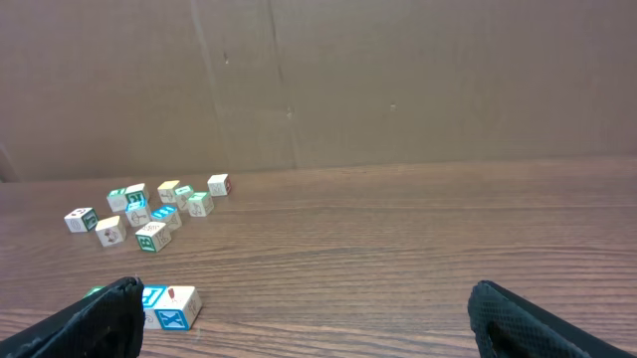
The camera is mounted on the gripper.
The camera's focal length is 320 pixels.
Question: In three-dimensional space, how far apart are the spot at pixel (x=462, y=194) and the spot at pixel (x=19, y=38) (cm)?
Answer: 91.6

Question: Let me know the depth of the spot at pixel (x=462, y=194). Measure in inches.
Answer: 19.4

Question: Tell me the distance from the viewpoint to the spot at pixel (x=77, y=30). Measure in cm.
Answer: 62.9

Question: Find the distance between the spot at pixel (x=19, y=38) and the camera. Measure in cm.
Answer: 66.8

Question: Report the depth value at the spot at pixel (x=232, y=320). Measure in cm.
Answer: 32.6

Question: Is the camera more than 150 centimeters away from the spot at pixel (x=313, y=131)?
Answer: No

